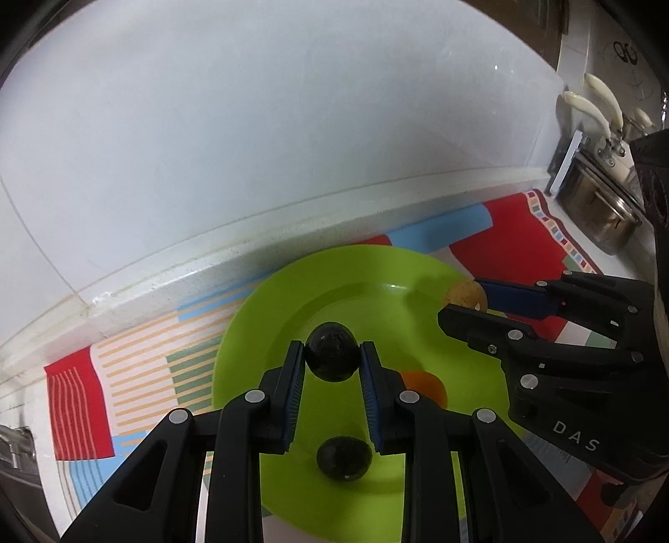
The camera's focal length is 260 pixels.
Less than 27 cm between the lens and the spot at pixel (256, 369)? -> yep
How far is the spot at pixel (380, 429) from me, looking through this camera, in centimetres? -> 6.6 cm.
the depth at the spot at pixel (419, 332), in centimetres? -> It's 17.9 cm away.
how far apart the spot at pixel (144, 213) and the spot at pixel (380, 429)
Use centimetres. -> 17.1 cm
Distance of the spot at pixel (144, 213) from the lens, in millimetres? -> I'd say 127 mm.
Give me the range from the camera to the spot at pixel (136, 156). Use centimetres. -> The spot at pixel (136, 156) sits about 9.9 cm away.
